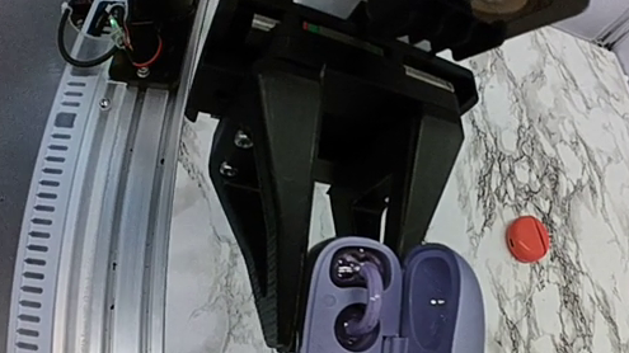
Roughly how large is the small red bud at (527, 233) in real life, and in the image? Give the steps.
Physical span: about 4.9 cm
Edge pixels: (527, 216), (527, 263)
Span in the image = 263 - 216 = 47 px
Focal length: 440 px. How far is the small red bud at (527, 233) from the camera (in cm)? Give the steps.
Depth = focal length * physical span / span in the image = 440 * 4.9 / 47 = 45.9 cm
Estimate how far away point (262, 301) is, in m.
0.12
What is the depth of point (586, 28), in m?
0.77
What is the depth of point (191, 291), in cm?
30.2
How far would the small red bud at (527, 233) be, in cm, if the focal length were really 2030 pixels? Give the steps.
Depth = focal length * physical span / span in the image = 2030 * 4.9 / 47 = 211.6 cm
